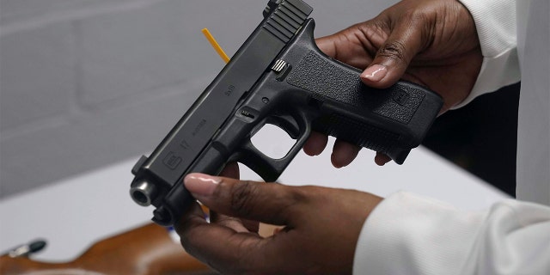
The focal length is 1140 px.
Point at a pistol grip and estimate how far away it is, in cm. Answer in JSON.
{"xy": [359, 101], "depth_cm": 79.3}
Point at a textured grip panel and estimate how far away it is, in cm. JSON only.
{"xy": [354, 88], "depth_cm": 79.6}
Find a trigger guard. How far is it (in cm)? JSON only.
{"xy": [266, 161], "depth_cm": 76.1}
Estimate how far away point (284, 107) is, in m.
0.793
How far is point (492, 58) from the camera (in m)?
0.890
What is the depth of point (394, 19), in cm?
90.3
